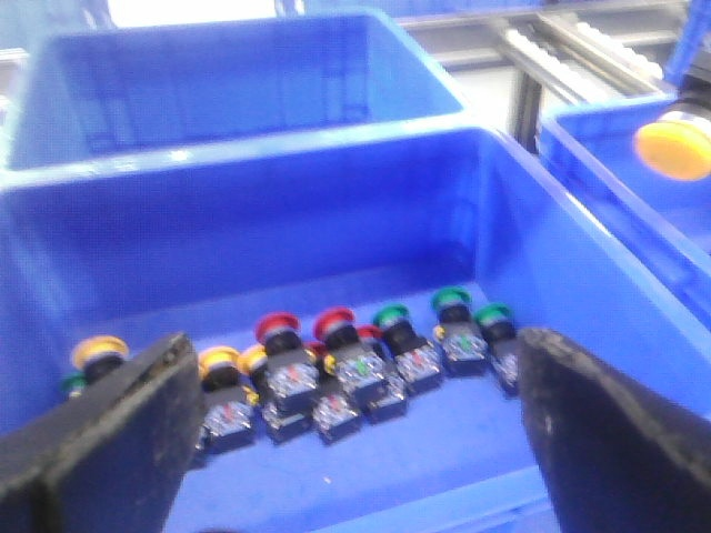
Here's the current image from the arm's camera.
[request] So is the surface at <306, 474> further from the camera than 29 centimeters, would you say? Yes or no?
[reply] Yes
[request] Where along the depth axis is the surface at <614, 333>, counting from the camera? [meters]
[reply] Around 0.375 meters
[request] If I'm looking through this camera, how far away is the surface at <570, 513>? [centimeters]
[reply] Around 8.9 centimeters
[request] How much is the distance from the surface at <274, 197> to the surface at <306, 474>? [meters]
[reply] Around 0.228 meters
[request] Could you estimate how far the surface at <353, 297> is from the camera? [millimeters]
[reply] Around 548 millimeters
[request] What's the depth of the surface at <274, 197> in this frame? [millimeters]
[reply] Around 480 millimeters
